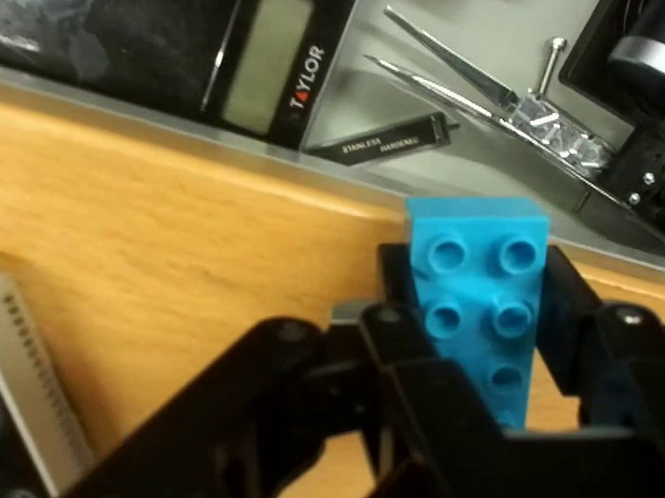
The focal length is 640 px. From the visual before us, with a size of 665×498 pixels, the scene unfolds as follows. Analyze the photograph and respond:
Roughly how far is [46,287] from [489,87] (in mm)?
266

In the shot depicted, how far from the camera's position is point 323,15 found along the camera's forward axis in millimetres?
324

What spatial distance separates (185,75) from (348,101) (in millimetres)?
89

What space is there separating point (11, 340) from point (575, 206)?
0.327 meters

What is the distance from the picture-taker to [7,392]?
14.6 cm

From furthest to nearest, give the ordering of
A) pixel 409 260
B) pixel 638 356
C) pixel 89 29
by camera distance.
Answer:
pixel 89 29
pixel 409 260
pixel 638 356

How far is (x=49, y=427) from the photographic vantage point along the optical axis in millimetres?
160

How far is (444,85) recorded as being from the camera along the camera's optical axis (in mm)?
361

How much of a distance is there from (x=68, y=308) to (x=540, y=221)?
0.405 ft

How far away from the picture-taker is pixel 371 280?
181mm

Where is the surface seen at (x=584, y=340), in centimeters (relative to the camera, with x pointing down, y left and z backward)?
(1.9, -5.3, -13.2)

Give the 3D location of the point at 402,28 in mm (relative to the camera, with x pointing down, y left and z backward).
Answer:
(-119, -38, -348)

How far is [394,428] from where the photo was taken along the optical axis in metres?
0.098

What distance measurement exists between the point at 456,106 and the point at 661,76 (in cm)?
10.7

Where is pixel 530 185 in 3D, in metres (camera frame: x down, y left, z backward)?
(-0.039, -0.120, -0.384)

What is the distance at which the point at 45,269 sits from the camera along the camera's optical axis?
169 millimetres

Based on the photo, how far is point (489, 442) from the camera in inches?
3.22

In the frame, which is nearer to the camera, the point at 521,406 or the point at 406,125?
the point at 521,406

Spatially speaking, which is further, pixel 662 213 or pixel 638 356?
pixel 662 213

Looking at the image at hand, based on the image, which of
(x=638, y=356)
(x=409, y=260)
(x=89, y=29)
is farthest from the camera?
(x=89, y=29)

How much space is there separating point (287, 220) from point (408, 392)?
88 millimetres

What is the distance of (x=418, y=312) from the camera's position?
13.3 cm

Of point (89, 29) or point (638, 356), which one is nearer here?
point (638, 356)
